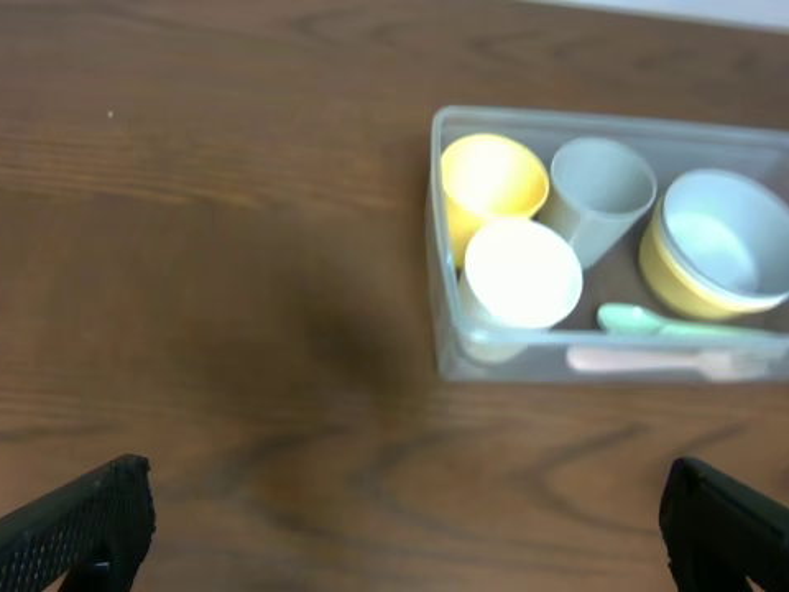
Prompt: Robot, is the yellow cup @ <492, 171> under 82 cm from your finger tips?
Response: yes

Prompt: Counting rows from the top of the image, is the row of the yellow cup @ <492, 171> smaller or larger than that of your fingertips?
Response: smaller

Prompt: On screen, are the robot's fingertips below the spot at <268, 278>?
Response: yes

